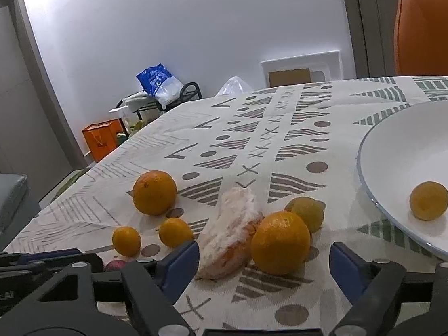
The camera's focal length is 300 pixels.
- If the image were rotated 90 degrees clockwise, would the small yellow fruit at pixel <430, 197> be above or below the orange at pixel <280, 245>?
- below
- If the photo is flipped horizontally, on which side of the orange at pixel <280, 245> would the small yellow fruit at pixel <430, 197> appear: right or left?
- left
